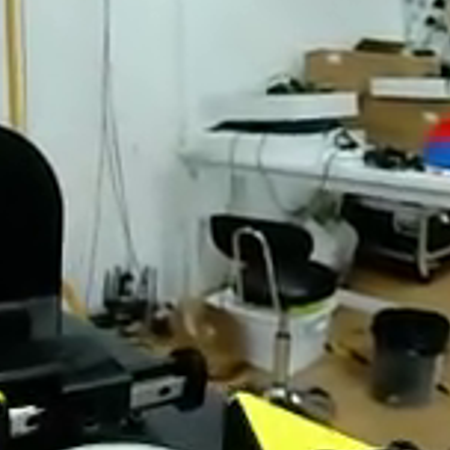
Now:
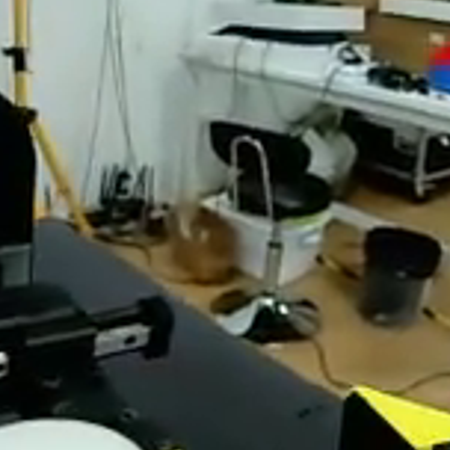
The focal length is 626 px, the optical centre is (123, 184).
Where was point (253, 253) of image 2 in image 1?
[260, 345]
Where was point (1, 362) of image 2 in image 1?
[34, 414]
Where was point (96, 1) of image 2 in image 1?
[90, 104]
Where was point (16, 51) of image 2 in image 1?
hidden
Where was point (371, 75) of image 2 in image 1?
[367, 158]
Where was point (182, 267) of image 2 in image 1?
hidden
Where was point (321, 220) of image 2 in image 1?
[327, 307]
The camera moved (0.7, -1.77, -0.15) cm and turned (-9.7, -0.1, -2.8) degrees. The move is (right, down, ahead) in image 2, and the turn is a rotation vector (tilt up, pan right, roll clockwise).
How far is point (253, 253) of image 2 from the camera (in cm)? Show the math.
In image 1: (260, 345)
Lens distortion: too large to triangulate
Depth ≈ 214.6 cm
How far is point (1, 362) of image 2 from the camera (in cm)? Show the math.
In image 1: (34, 414)
Lens distortion: too large to triangulate
Depth ≈ 17.3 cm
